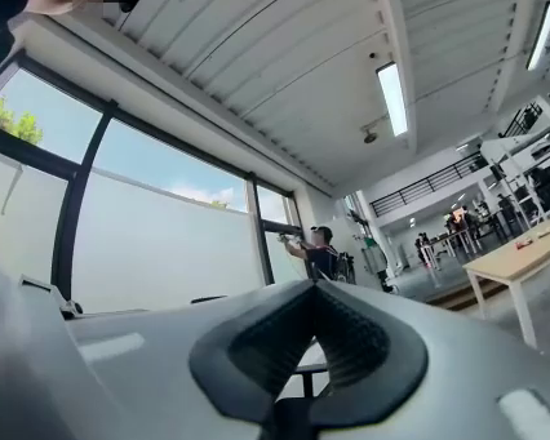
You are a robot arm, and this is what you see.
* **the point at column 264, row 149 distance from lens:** 221.6 cm
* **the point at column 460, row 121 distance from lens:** 221.4 cm
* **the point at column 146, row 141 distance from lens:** 151.4 cm
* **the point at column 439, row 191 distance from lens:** 324.3 cm
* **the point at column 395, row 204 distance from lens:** 384.7 cm
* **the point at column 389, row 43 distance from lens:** 114.3 cm
